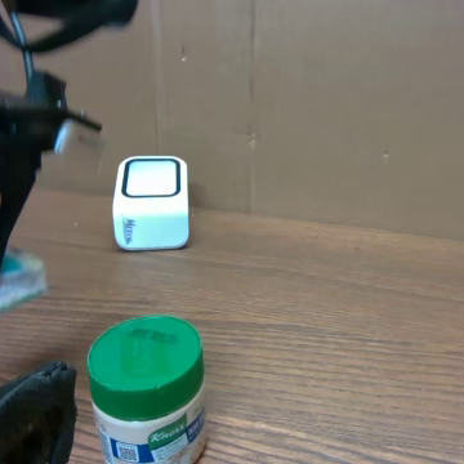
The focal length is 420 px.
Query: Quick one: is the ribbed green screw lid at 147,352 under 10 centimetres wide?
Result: yep
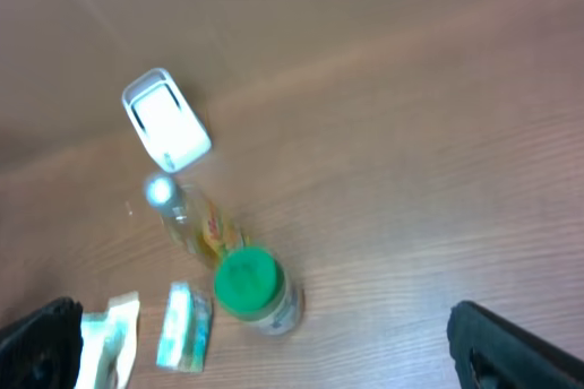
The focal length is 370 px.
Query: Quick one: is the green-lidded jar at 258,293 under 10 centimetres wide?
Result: yep
